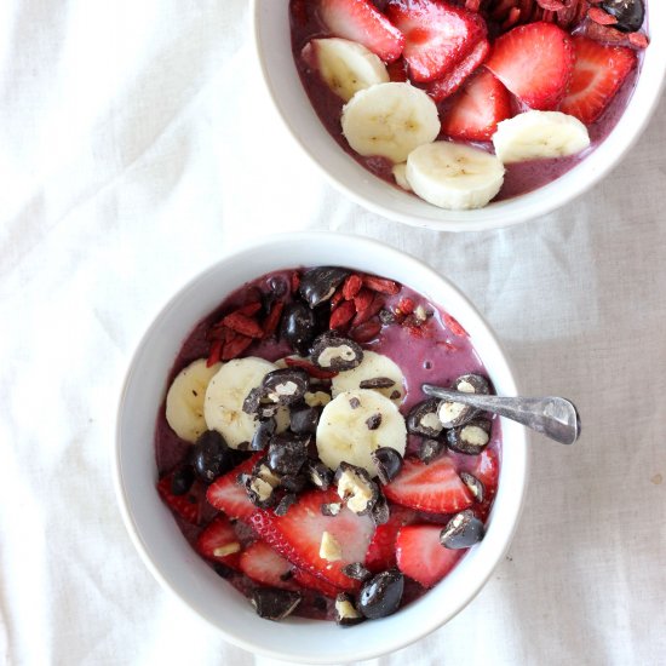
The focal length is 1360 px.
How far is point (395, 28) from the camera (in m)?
0.486
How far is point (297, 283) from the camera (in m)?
0.483
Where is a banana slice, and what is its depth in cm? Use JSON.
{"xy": [390, 120], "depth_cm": 48.4}
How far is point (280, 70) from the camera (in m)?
0.483
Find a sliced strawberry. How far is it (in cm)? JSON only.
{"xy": [310, 533], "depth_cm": 48.1}
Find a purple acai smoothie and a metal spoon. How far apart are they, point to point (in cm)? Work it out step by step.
Purple acai smoothie: at (327, 443), depth ≈ 48.2 cm
Metal spoon: at (523, 411), depth ≈ 44.2 cm
Difference across the image ≈ 6.5 cm
Depth difference = 48.2 - 44.2 = 4.0 cm
Distance = √(difference across the image² + depth difference²) = √(6.5² + 4.0²) = 7.6 cm
